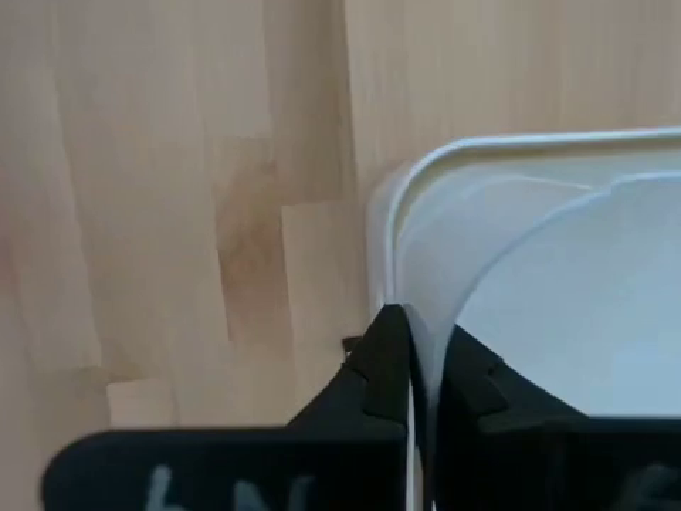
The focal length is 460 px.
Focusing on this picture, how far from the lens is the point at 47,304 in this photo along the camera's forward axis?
0.333 meters

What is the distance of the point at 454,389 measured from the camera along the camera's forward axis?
0.221 feet

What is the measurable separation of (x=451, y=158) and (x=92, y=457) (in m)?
0.179

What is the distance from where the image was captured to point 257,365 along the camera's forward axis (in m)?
0.359

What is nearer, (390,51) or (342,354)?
(390,51)

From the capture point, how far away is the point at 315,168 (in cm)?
34.2

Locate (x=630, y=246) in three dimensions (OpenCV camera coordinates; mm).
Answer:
(106, -3, 161)

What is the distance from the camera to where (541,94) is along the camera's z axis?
0.645 feet

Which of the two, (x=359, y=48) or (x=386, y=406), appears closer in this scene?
(x=386, y=406)

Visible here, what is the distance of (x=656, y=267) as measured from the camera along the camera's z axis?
0.163m

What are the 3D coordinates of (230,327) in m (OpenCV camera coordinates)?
(-0.083, 0.054, 0.352)

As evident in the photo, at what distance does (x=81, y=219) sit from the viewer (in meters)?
0.327

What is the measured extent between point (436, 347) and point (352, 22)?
149mm

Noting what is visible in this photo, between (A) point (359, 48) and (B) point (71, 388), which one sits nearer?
(A) point (359, 48)

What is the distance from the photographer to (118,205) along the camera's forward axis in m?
0.329

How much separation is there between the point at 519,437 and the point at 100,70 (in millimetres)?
354

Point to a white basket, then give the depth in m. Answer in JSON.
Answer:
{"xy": [619, 270], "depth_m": 0.162}

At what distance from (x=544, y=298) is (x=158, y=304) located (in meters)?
0.277
